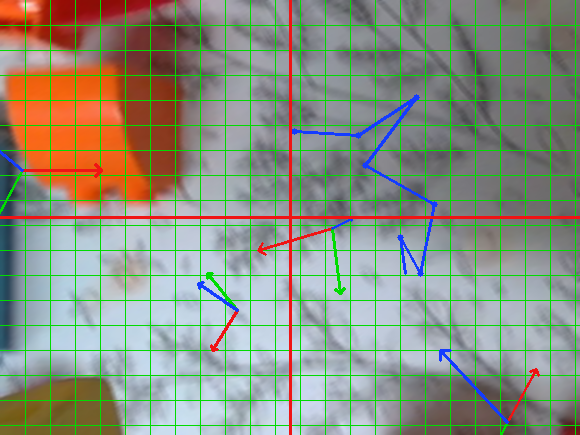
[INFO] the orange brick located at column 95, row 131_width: 41 mm
